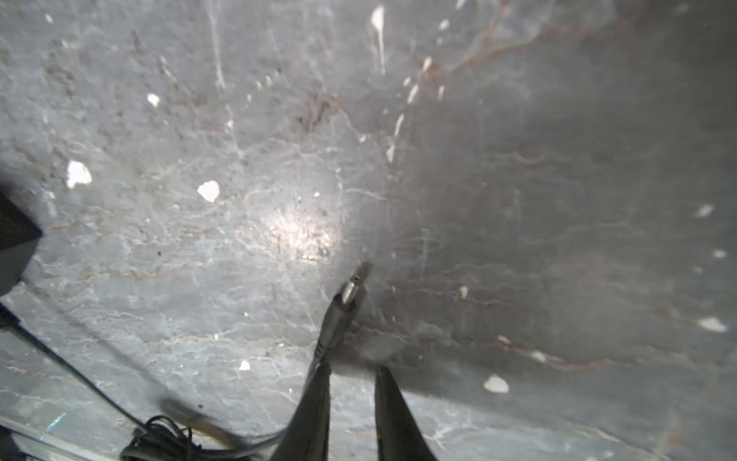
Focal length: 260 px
Give me the range from the camera to the spot at pixel [173, 303]. Use inches. No need to be exact. Return JSON.
Answer:
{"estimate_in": 4}
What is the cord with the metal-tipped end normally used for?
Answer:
It is normally used to carry electrical power to a device.
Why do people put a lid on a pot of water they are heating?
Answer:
A lid keeps the heat in, so the water boils sooner.
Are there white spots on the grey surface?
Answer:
Yes, several white spots
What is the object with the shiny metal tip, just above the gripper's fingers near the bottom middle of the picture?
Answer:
A black barrel plug
Estimate depth: the black-sleeved plug seen at [344, 307]. Use inches. No need to be exact. Return JSON.
Answer:
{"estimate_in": 3}
From the camera, how far is the spot at pixel [508, 278] in inches? No need to be exact. Return JSON.
Answer:
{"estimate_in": 3}
